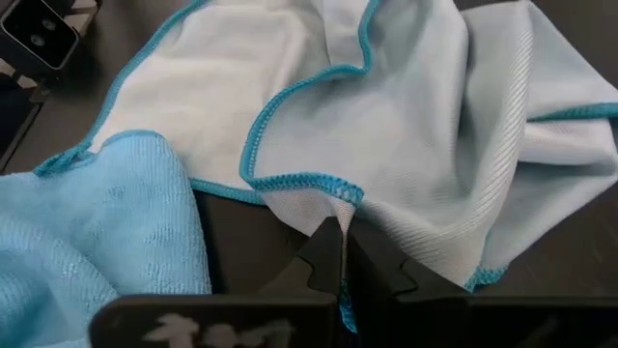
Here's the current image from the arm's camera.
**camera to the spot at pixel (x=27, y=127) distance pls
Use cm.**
22.9 cm

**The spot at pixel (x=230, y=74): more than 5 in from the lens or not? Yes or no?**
yes

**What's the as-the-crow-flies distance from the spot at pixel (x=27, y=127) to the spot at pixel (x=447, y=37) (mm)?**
287 mm

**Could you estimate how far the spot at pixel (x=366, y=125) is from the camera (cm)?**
16.1 cm

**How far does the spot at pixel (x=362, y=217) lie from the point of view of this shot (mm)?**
105 mm

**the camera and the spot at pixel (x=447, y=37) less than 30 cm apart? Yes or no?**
yes

